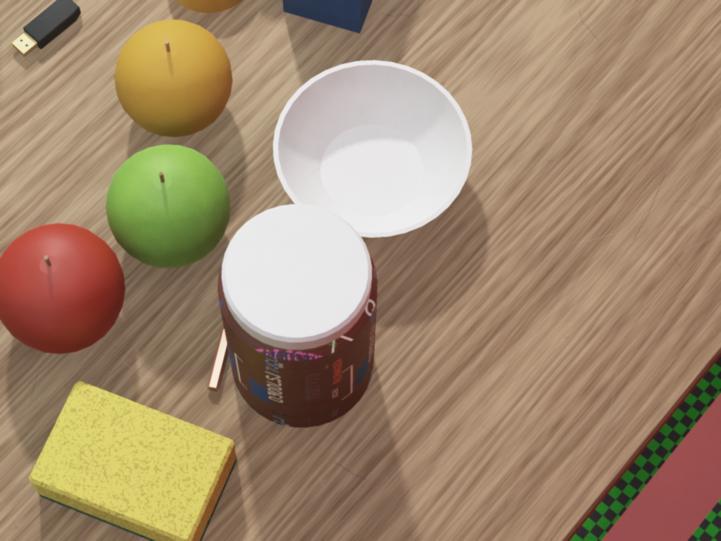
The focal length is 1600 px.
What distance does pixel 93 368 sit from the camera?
0.97m

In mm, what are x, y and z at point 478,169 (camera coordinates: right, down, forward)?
(75, -65, 1027)

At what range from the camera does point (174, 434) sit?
919 millimetres

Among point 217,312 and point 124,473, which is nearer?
point 124,473

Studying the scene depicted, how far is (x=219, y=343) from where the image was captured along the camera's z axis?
3.189ft

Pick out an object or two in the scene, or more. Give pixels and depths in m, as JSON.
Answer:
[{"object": "jar", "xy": [299, 314], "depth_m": 0.833}, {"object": "sponge", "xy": [133, 466], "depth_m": 0.912}]

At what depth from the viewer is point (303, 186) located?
1.00 metres

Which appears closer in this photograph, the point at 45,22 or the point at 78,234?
the point at 78,234

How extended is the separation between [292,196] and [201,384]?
5.00 inches

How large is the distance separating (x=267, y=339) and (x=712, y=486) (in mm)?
372

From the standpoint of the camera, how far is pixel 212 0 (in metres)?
1.06

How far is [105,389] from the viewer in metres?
0.97

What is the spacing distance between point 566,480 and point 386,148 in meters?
0.24

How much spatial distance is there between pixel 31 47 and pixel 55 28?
20mm

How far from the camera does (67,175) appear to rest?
1.02m

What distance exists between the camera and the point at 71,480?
0.91m

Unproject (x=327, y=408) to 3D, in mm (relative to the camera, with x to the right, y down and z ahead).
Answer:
(-19, 80, 928)
